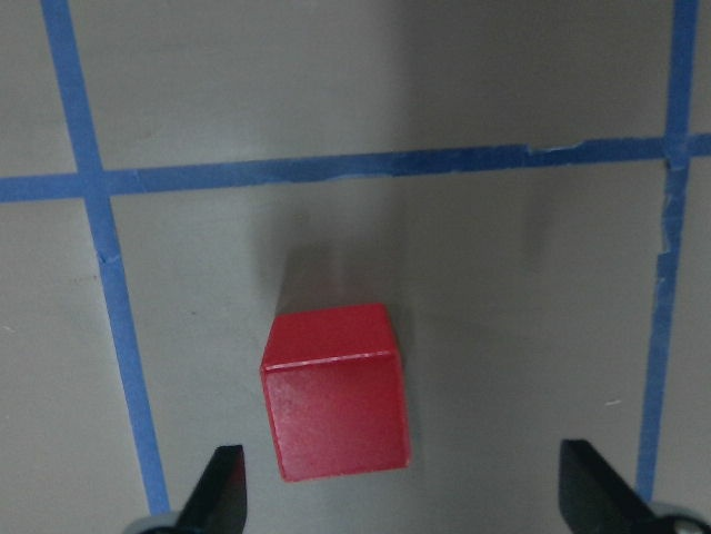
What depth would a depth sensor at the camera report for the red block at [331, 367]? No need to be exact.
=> 0.18m.
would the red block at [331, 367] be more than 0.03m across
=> Yes.
